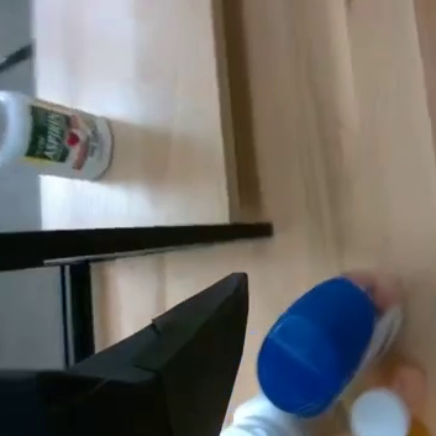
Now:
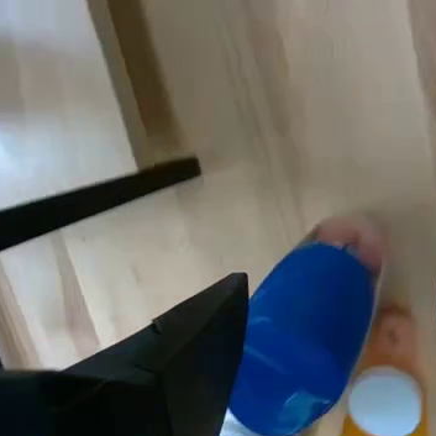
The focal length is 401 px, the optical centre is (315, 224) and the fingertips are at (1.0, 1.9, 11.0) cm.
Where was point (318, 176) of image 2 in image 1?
[357, 242]
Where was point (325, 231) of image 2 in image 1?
[351, 275]
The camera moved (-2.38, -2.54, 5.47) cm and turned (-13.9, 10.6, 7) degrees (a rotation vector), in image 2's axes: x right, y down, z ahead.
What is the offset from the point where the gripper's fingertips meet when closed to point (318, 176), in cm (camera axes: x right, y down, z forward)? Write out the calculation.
Same point in image 1: (357, 242)
Lens distortion: small
Corrected for the turn = (357, 242) rotated by (13.9, -10.6, -7) degrees = (278, 143)
Parallax in x = 278 − 318 = -40 px
Pixels from centre = 278 − 315 = -37 px
Depth = (focal length × move right − pixels from centre × move ahead) / parallax = (401 × (-2.38) − (-37) × 5.47) / (-40) = (-954.38 − (-202.39)) / (-40) = -751.99 / (-40) = 18.8 cm
Right of the camera = (x − centre x) × depth / focal length = (318 − 315) × 18.8 / 401 = 0.1 cm
Down from the camera = (y − centre y) × depth / focal length = (176 − 224) × 18.8 / 401 = -2.3 cm
Offset = (right, down, depth) − fingertips = (0.1, -2.3, 18.8) − (1.0, 1.9, 11.0) = (-0.9, -4.2, 7.8) cm
If I closed now, would that point be between the fingertips? no
